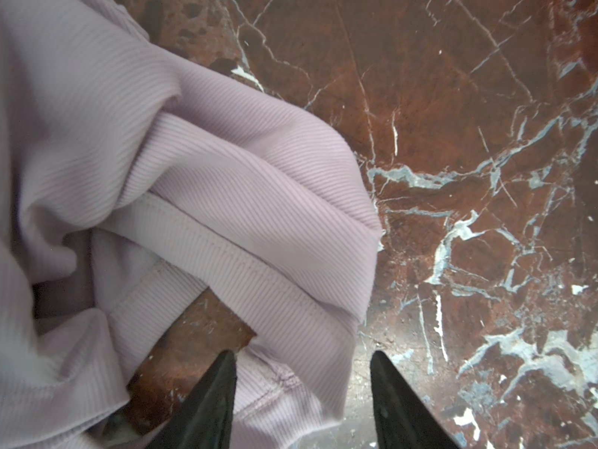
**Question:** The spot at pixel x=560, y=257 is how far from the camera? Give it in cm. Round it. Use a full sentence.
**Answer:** The camera is separated from the spot at pixel x=560, y=257 by 13 cm.

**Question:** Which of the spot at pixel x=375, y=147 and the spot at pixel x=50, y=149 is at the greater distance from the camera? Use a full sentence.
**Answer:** Between the spot at pixel x=375, y=147 and the spot at pixel x=50, y=149, the one lying at greater depth is the spot at pixel x=375, y=147.

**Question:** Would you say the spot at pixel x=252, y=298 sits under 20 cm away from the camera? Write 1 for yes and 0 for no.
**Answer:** 1

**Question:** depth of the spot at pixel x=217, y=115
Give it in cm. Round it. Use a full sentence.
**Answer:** The spot at pixel x=217, y=115 is at a depth of 11 cm.

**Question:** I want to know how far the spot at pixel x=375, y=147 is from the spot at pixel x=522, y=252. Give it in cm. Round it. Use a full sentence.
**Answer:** Taking depth into account, the spot at pixel x=375, y=147 and the spot at pixel x=522, y=252 are 9 cm apart.

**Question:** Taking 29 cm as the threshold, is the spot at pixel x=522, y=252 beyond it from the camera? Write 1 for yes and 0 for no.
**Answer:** 0

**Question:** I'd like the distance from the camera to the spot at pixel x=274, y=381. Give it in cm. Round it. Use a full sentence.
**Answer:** The spot at pixel x=274, y=381 sits 12 cm from the camera.

